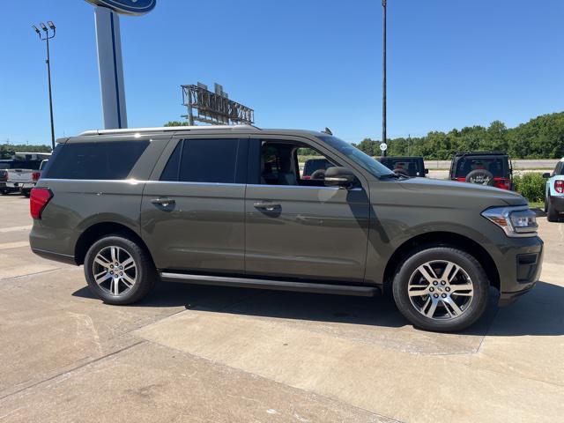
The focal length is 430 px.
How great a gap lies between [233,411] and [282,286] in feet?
5.34

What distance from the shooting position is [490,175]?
10.6 m

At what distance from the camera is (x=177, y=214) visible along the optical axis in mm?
4449

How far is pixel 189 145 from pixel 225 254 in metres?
1.24

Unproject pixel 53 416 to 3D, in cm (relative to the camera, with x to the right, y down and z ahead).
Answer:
(-142, 127, 265)

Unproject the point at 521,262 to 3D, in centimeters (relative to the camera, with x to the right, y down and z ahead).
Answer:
(209, 44, 375)

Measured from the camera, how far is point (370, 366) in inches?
129

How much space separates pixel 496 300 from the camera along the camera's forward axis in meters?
4.78

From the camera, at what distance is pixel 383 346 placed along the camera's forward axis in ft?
12.0

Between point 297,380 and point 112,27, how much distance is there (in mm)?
14697

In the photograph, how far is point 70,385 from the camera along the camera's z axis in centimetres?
303

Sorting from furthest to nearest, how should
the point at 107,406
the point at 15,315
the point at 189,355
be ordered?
1. the point at 15,315
2. the point at 189,355
3. the point at 107,406

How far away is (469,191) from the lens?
3.89m

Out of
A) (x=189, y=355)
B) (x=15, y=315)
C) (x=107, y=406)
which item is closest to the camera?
(x=107, y=406)

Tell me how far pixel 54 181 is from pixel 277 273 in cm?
287

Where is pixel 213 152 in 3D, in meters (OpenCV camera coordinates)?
(-0.72, -0.63, 4.52)

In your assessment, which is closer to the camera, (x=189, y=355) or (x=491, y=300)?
(x=189, y=355)

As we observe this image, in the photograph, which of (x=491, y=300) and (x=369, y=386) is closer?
(x=369, y=386)

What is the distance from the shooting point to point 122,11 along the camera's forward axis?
15.1 meters

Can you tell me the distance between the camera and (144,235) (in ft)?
15.1

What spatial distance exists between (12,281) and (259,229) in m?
3.89

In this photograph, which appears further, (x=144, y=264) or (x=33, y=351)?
(x=144, y=264)

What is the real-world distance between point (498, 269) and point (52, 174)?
4.86 m
